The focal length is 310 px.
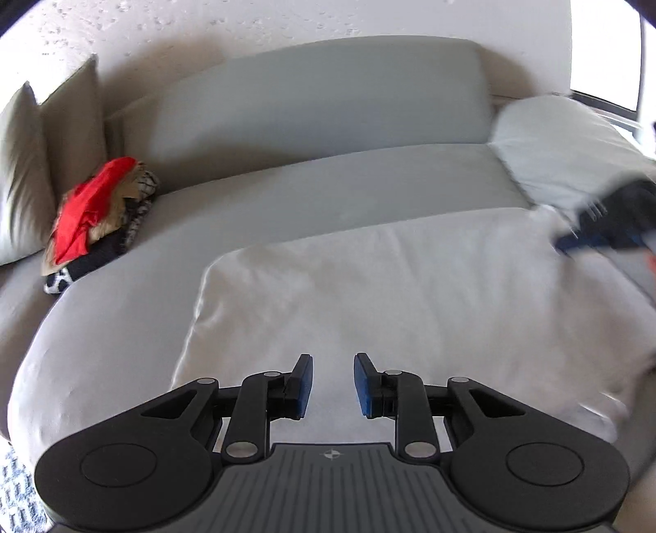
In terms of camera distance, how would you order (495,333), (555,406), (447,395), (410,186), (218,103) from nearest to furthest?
(447,395), (555,406), (495,333), (410,186), (218,103)

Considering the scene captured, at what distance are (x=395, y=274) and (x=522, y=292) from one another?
12.0cm

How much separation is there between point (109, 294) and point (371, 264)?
362 mm

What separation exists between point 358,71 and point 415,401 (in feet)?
2.046

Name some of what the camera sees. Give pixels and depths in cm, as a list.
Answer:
- white garment [402,295]: 25.5 cm
- grey sofa seat [312,197]: 43.9 cm

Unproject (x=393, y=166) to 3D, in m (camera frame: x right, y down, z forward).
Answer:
(0.102, -0.207, 0.479)

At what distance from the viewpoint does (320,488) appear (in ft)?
0.162

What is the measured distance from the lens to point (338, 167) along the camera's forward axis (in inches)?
19.78

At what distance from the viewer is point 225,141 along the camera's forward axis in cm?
56.6

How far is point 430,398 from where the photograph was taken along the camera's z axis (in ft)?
0.293

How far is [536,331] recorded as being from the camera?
0.664ft

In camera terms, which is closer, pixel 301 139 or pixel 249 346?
pixel 249 346

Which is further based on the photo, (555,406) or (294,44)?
(294,44)

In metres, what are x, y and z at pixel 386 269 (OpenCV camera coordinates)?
(0.049, -0.019, 0.281)

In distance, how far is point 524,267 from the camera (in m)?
0.260

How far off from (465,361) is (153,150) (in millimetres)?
746

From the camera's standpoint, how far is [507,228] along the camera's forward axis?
0.310 m

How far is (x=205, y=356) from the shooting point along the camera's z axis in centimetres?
23.2
